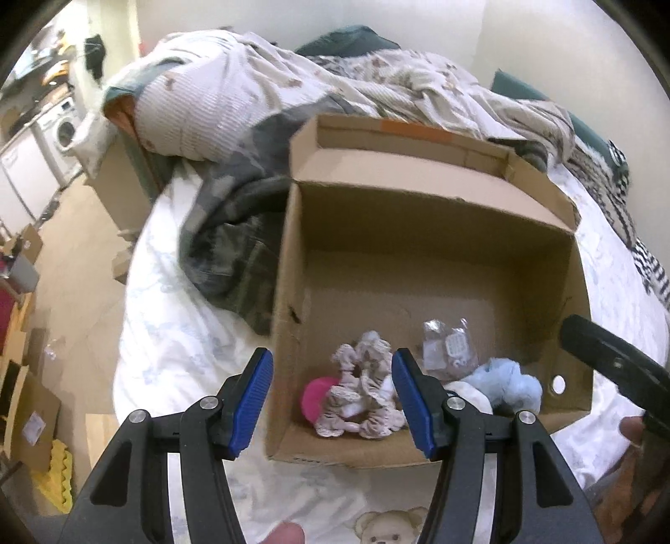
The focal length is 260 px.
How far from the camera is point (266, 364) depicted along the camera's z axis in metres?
0.11

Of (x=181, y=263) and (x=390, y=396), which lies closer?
(x=390, y=396)

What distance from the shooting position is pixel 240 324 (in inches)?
10.02

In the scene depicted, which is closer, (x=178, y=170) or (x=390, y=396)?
(x=390, y=396)

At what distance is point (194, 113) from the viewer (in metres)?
0.29

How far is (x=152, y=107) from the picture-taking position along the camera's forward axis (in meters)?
0.26

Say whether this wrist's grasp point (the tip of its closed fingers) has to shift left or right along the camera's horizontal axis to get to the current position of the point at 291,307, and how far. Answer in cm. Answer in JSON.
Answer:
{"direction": "left", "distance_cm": 2.9}

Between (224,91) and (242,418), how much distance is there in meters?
0.47

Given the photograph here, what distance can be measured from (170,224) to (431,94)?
20.46 inches

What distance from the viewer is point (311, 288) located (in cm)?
25.6

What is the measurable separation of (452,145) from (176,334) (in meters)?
0.42

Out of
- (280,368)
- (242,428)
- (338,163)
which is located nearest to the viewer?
(242,428)

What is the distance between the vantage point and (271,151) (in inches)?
12.16

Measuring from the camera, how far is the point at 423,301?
254 mm

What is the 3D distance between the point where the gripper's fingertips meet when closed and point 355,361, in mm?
67

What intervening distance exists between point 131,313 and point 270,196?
22.7cm

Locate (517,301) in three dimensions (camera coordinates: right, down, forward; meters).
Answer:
(0.227, 0.020, 0.258)

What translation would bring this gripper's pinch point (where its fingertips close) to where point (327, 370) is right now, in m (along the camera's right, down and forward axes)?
(-0.004, 0.045, 0.098)

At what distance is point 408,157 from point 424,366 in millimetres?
246

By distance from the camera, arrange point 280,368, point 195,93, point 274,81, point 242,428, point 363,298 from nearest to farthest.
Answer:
point 242,428
point 280,368
point 363,298
point 195,93
point 274,81

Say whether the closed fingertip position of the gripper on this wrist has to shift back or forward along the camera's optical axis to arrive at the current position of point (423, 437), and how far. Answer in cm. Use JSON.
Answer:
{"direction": "back", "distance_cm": 6.4}

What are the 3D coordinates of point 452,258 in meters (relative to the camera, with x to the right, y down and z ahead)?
(0.134, -0.029, 0.265)

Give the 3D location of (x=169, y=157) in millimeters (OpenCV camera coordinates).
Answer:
(-310, -243, 376)

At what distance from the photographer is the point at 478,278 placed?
26.5 centimetres

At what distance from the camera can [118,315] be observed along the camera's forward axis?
726mm

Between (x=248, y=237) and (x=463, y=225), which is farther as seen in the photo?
(x=248, y=237)

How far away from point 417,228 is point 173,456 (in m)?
0.31
